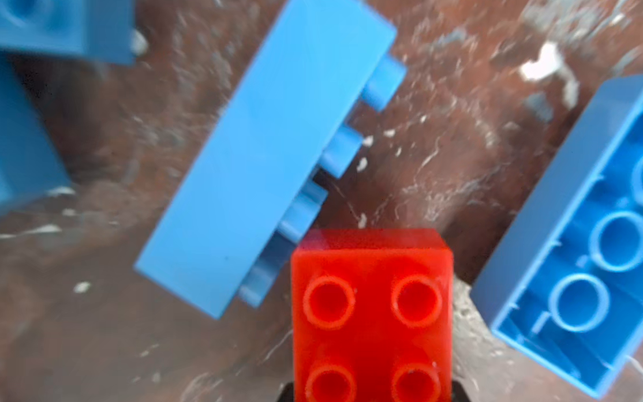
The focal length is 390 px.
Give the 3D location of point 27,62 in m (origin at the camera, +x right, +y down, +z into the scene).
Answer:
(-0.074, -0.034, 0.110)

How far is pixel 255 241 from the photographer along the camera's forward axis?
7.7cm

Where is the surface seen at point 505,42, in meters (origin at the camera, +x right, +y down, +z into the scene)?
(0.049, -0.039, 0.095)

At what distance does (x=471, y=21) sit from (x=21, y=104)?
0.116 metres

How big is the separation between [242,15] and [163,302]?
7.7 centimetres

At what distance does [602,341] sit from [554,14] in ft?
0.254

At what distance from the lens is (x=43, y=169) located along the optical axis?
0.354 feet

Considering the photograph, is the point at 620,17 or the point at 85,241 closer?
the point at 620,17

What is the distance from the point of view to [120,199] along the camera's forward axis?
11.4cm

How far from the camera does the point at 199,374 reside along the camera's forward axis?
122 millimetres

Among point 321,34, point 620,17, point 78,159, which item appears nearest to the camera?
point 321,34

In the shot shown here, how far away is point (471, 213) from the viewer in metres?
0.104

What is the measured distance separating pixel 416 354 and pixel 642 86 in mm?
71

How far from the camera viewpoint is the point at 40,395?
0.420 feet

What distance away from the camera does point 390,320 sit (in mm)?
76

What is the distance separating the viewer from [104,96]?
4.31 inches

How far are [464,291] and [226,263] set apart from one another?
6.7 cm

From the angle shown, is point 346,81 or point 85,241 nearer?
point 346,81

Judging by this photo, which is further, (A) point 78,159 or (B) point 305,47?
(A) point 78,159

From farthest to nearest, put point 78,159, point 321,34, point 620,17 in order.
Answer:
1. point 78,159
2. point 620,17
3. point 321,34

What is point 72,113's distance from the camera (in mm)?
111

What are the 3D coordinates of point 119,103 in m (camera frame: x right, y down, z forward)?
(-0.052, -0.024, 0.109)

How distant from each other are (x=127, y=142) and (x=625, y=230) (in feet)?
0.414
